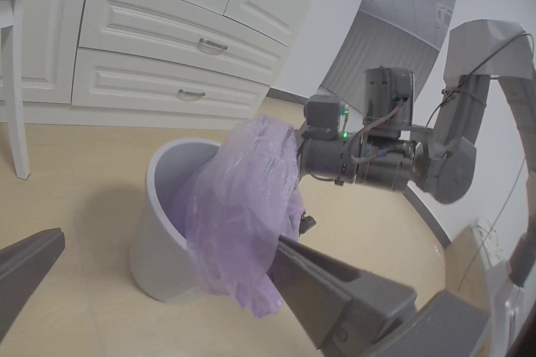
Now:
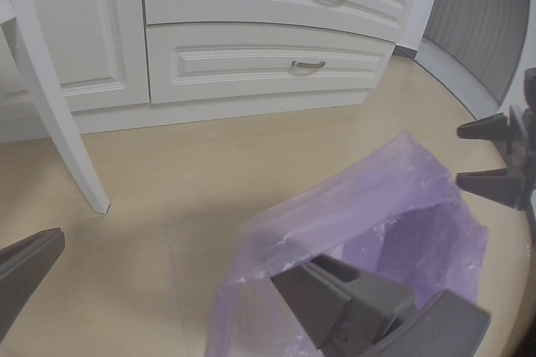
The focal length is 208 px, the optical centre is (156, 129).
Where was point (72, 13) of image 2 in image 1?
[29, 26]
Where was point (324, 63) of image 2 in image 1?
[205, 94]
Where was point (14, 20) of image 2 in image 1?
[11, 27]
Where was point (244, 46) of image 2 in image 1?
[144, 73]
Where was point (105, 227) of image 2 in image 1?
[24, 189]
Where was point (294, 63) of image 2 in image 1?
[181, 91]
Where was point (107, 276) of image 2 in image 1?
[23, 223]
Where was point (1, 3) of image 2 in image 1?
[8, 16]
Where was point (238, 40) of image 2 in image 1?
[139, 68]
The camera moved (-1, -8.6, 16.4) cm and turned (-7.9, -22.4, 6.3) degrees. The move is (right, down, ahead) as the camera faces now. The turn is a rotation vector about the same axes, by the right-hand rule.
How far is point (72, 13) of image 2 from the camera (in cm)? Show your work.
Match in image 1: (29, 26)
Lens distortion: too large to triangulate
Depth by eye ≈ 32.0 cm
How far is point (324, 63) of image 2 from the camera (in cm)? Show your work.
Match in image 1: (205, 94)
Lens distortion: too large to triangulate
Depth by eye ≈ 43.4 cm
